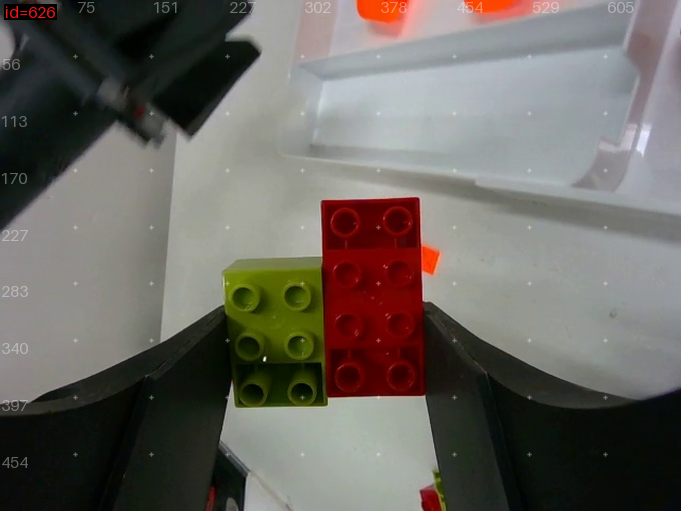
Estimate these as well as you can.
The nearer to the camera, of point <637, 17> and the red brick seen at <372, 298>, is the red brick seen at <372, 298>.
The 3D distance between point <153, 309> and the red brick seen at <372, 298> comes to 0.74 m.
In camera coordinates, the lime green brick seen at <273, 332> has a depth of 0.13 m.
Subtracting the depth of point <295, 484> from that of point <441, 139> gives -0.12 m.
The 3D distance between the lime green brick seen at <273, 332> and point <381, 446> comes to 0.22 m.
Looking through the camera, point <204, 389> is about 0.11 m away.
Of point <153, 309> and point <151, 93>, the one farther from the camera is point <153, 309>.
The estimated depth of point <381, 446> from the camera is 0.31 m.
